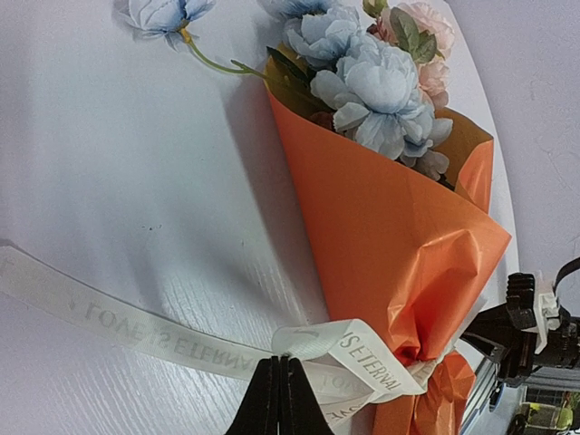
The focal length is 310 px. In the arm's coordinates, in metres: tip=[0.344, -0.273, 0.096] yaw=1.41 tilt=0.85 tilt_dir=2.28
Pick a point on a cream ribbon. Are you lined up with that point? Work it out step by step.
Cream ribbon: at (136, 326)
Spot straight below the gripper: (190, 323)
Gap right in the image ≈ -0.032 m
Gap up in the image ≈ -0.001 m
Image right, in the arm's axes = (cos(yaw), sin(yaw)) = (cos(1.41), sin(1.41)) = (0.160, 0.987)
Image up, in the arm's axes = (-sin(yaw), cos(yaw)) = (-0.987, 0.160)
Move = gap right × image right + gap up × image up = -0.032 × (0.160, 0.987) + (-0.001) × (-0.987, 0.160) = (-0.004, -0.032) m
New position = tip + move = (0.344, -0.273) + (-0.004, -0.032) = (0.340, -0.305) m
Distance to move = √((-0.004)² + (-0.032)²) = 0.032 m
Lined up (within 0.02 m)? 0.032 ≥ 0.02, so no
